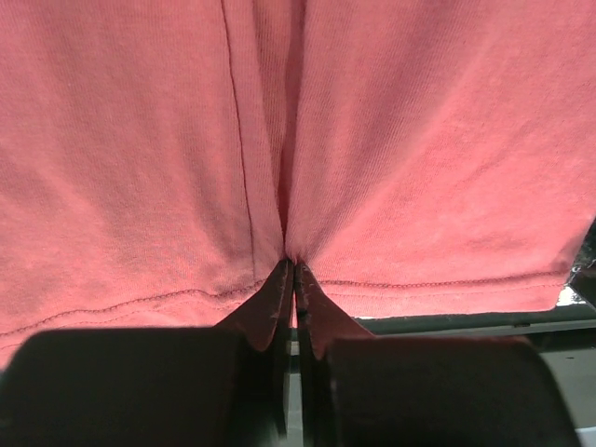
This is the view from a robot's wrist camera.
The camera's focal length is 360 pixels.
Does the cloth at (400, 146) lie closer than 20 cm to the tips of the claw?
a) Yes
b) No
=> a
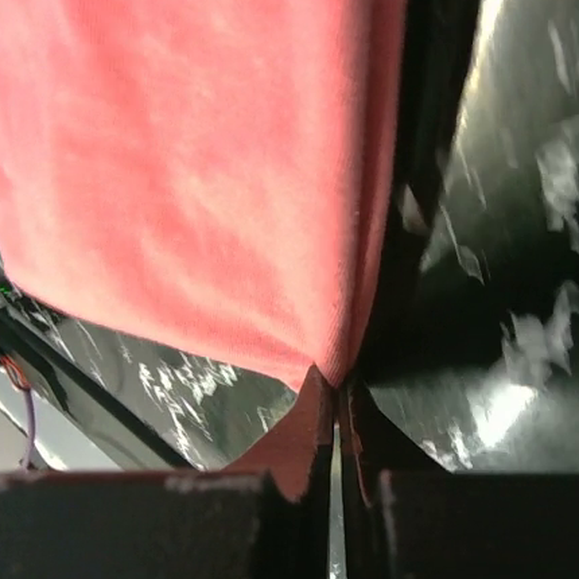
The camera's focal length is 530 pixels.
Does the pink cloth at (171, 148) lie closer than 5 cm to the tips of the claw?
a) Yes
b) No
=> b
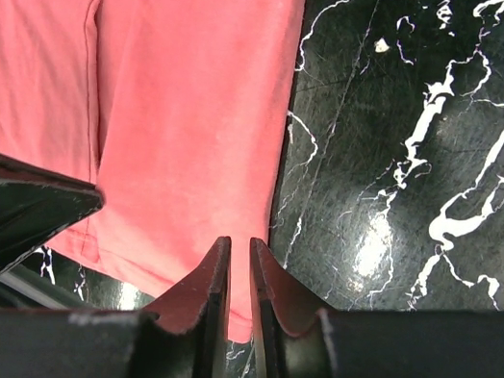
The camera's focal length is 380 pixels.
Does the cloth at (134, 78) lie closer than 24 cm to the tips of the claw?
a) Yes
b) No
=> a
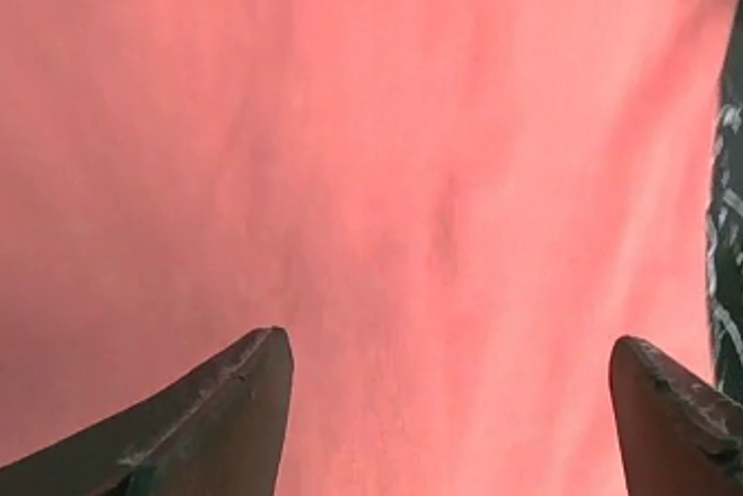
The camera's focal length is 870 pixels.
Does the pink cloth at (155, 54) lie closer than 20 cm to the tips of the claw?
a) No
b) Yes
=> b
